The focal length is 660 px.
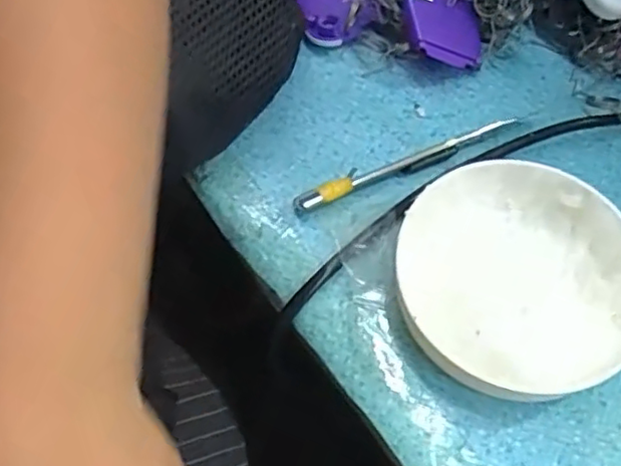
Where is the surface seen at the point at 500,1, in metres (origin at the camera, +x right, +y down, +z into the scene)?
(0.105, -0.128, 0.360)

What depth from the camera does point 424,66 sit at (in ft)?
1.20

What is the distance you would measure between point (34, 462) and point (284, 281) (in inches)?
5.49

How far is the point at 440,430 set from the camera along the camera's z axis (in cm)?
26.7

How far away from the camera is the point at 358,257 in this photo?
30.1 cm

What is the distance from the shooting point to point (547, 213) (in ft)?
0.99

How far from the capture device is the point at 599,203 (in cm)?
29.2

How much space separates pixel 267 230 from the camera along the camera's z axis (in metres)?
0.32

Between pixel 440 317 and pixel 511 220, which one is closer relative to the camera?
pixel 440 317

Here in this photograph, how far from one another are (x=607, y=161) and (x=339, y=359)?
0.18 meters

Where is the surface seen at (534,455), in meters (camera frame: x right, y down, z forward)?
(0.090, 0.089, 0.261)

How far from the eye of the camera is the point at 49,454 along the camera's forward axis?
18.5 centimetres

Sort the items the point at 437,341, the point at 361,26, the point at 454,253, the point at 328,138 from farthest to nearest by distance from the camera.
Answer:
the point at 361,26 > the point at 328,138 > the point at 454,253 > the point at 437,341

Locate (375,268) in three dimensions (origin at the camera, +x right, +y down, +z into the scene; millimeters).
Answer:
(30, 16, 299)

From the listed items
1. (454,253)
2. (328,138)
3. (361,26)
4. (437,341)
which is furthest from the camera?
(361,26)

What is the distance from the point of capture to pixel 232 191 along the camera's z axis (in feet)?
1.07

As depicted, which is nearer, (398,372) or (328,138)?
(398,372)

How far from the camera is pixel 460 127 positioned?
35.1 centimetres

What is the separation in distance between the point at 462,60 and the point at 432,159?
0.234 ft

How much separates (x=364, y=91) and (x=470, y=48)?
0.207ft

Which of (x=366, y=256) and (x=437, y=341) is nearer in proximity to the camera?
(x=437, y=341)

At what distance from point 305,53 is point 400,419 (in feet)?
0.70

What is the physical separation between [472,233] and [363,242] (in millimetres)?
50
